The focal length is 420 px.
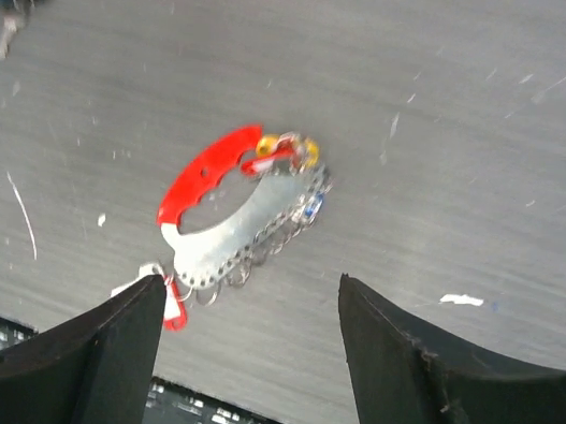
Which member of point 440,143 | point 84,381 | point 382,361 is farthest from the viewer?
point 440,143

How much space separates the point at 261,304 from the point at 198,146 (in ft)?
0.47

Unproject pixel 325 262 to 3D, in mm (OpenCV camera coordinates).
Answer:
(35, 42, 350)

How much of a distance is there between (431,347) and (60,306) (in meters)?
0.36

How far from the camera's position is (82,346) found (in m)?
0.08

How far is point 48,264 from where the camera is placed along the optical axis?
0.36 meters

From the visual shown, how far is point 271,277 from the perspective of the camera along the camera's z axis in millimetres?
352

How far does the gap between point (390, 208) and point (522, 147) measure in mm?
111

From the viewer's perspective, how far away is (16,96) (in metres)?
0.36

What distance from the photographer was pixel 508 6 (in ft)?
1.11

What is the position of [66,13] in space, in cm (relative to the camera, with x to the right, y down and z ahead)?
(-18.5, -17.0, 35.5)

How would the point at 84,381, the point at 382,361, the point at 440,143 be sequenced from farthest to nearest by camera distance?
the point at 440,143
the point at 382,361
the point at 84,381

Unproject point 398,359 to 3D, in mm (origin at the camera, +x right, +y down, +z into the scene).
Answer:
(24, 30, 87)

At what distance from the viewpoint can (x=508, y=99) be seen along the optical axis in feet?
1.12

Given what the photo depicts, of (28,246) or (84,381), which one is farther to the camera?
(28,246)

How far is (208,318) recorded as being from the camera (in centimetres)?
35.5

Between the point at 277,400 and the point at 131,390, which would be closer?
the point at 131,390

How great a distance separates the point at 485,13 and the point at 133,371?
36.1 cm

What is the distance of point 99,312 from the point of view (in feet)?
0.34

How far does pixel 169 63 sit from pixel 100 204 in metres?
0.13

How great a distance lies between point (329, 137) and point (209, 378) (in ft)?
0.75

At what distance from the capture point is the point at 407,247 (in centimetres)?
34.7

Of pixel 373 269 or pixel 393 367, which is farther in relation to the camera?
pixel 373 269
